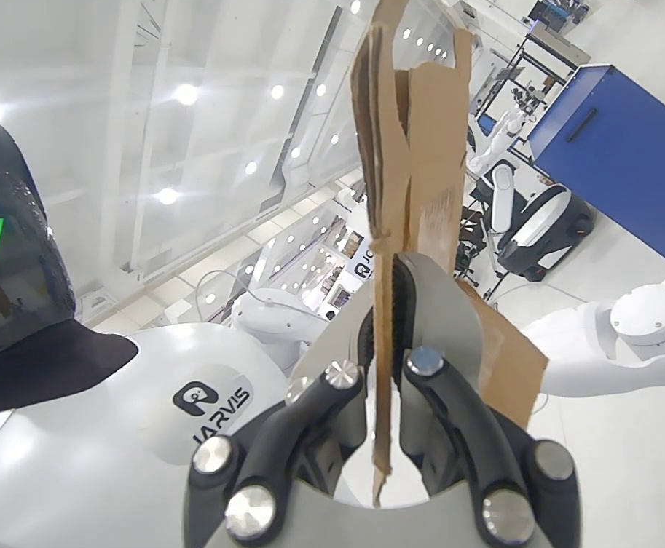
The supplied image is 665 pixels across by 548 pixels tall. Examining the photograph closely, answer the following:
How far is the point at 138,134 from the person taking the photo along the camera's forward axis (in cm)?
472.4

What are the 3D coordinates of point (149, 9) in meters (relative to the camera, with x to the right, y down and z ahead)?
(-2.037, -2.976, 4.013)

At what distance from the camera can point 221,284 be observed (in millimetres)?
5700

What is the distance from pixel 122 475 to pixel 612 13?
7.163 m

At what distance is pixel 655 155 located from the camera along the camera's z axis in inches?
42.46

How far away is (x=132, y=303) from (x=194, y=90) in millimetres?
3122

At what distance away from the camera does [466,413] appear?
2.75 inches

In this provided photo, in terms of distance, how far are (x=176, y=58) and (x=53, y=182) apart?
2.120 metres

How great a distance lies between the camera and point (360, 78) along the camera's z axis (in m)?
0.085

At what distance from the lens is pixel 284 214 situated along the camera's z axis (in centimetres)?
707.7

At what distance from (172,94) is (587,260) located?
4.959 meters

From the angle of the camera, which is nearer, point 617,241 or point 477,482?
point 477,482

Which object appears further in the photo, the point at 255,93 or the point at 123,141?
the point at 255,93

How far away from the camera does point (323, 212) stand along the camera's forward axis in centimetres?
681.5

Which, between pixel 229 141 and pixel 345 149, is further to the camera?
pixel 345 149

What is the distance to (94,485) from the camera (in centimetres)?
26.0

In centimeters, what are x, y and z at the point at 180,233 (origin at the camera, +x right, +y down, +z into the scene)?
(-238.6, -66.9, 591.7)

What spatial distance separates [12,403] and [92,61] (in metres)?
4.985

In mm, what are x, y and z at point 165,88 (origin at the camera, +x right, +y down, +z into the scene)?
(-2034, -2313, 4514)

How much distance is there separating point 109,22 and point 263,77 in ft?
6.602

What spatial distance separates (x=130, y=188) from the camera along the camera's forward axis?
5.011m

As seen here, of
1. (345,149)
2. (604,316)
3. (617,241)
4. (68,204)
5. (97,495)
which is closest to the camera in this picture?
(97,495)

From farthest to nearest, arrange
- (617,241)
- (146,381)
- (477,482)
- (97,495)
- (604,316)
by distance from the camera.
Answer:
(617,241)
(604,316)
(146,381)
(97,495)
(477,482)
